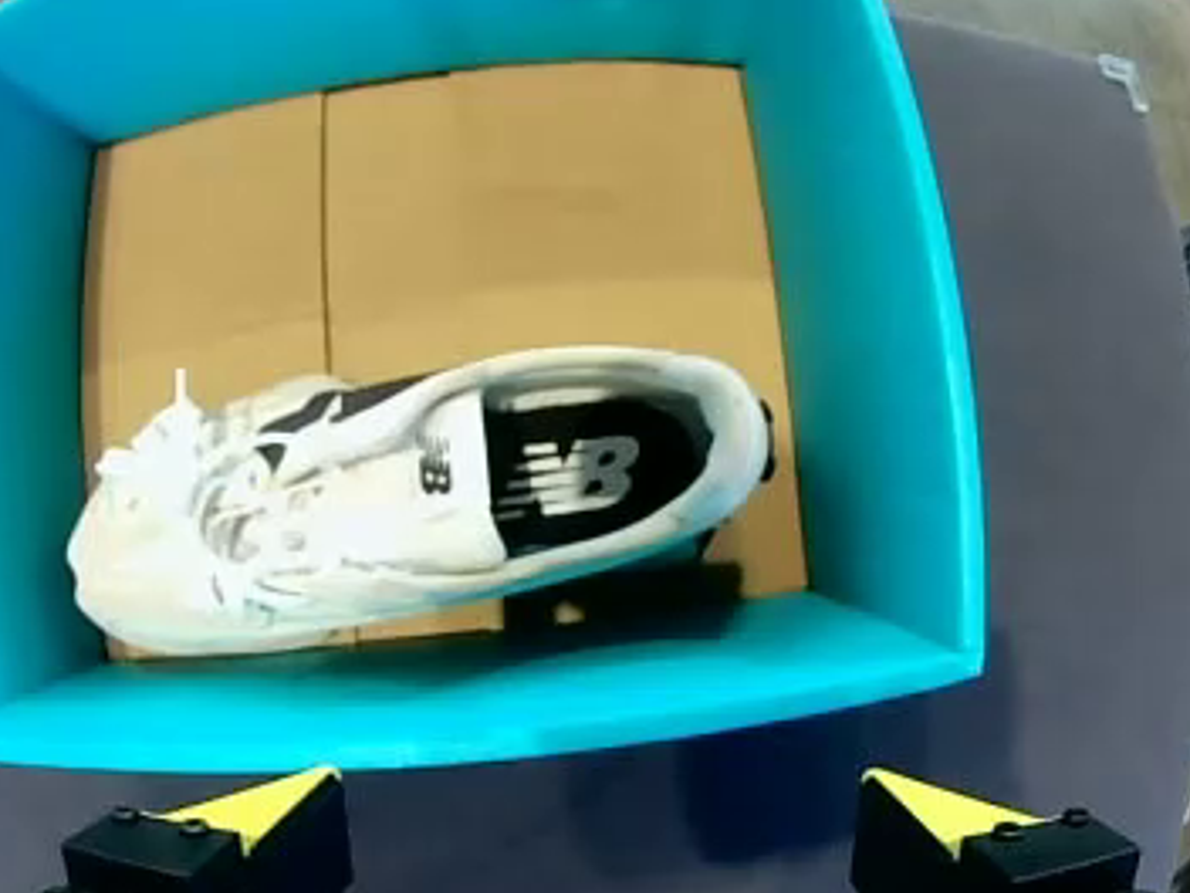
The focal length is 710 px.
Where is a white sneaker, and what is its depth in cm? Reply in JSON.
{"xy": [282, 519], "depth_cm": 21.8}
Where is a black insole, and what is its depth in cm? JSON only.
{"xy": [583, 471], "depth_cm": 26.7}
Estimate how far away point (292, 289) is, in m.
0.299
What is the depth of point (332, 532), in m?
0.211
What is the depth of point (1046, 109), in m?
0.331
